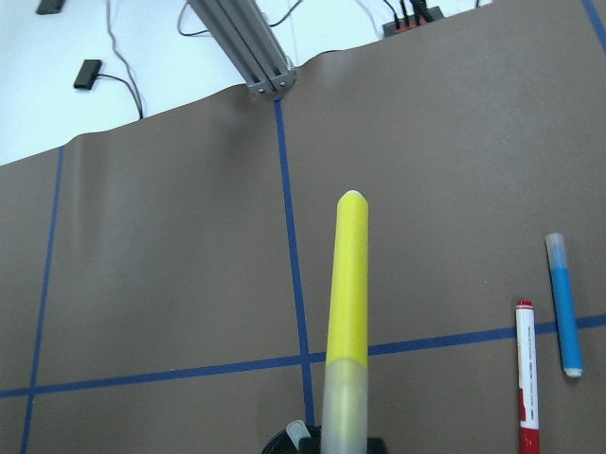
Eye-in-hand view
### does the point at column 197, row 260 sit closer to the lens than the point at column 102, row 95 does
Answer yes or no.
yes

### I'm checking: the point at column 278, row 283 further than 40 cm from the camera? Answer yes or no.
yes

### Work out whether the point at column 2, row 80 or the point at column 73, row 278 is the more distant one.
point at column 2, row 80

### How far back from the lens is the point at column 542, row 258 (cm)? Leave out the unit.
44.1

### Could you estimate how far the point at column 183, row 383 is from the camera (cm)? Leave out the unit.
52.6

### Measure how far the point at column 183, row 383 and the point at column 278, row 283 are from each other. (Unit: cm) Leave out the unit.
16.7

### Determine the distance from the point at column 197, row 260 to the point at column 2, row 80. (Unit: cm) Leave out the unit.
87.7

